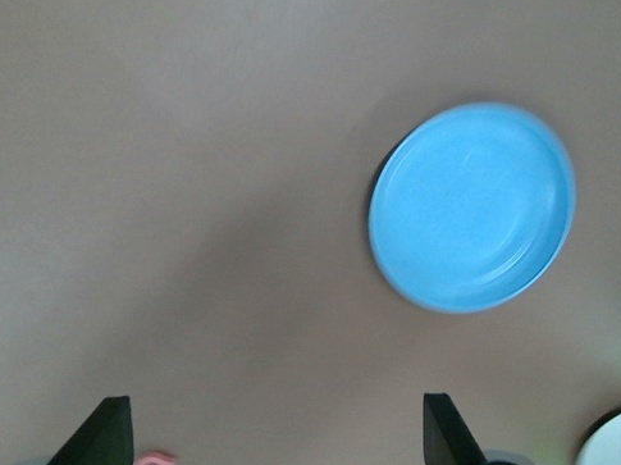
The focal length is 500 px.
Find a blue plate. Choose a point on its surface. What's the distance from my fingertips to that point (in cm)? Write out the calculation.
Where the fingertips would meet: at (277, 404), depth ≈ 16.4 cm
Blue plate: at (474, 201), depth ≈ 48.4 cm
Forward = object depth - fingertip depth = 48.4 - 16.4 = 32.0 cm
Right of the fingertips ≈ 17.1 cm
Down from the fingertips ≈ -8.1 cm
Straight-line distance = √(forward² + right² + down²) = √(32.0² + 17.1² + (-8.1)²) = 37.2 cm
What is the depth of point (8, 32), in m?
0.403
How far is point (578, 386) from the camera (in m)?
0.560
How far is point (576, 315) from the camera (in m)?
0.535
